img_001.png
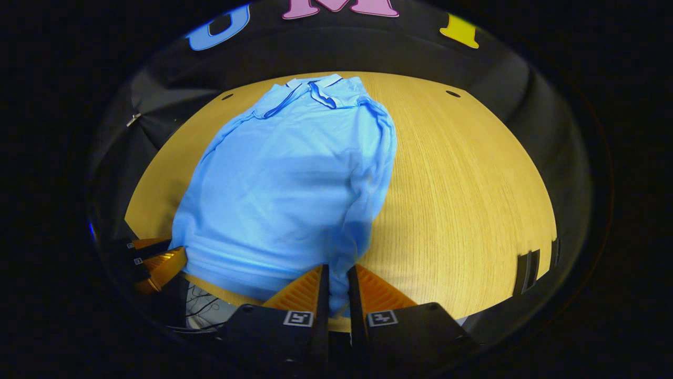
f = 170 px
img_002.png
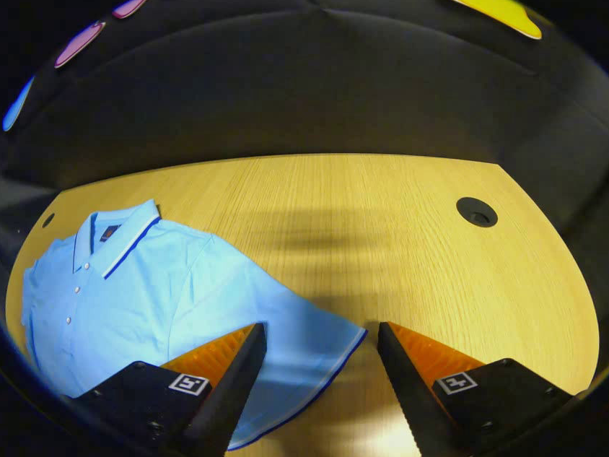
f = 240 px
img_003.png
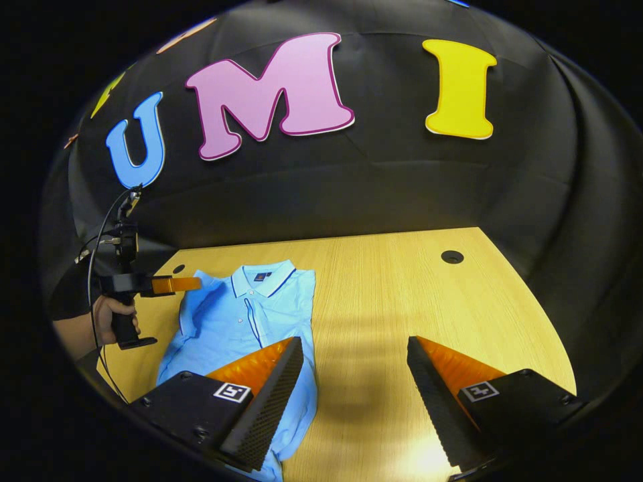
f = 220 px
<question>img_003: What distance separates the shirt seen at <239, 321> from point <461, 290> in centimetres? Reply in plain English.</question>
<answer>roughly 44.4cm</answer>
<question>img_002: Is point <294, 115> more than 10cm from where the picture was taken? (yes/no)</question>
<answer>yes</answer>
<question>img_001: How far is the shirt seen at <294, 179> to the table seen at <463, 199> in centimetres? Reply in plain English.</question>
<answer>Somewhere around 21.3cm.</answer>
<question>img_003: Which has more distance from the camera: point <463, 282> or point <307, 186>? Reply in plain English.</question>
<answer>Point <307, 186> is farther.</answer>
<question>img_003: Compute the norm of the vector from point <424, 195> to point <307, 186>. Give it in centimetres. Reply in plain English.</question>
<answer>I'd say 28.2cm.</answer>
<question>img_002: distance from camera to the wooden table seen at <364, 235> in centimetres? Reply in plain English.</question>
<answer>Somewhere near 20.8cm.</answer>
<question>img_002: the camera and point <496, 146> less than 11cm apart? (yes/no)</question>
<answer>no</answer>
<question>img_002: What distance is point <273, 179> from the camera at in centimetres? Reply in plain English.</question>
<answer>That's 29.1cm.</answer>
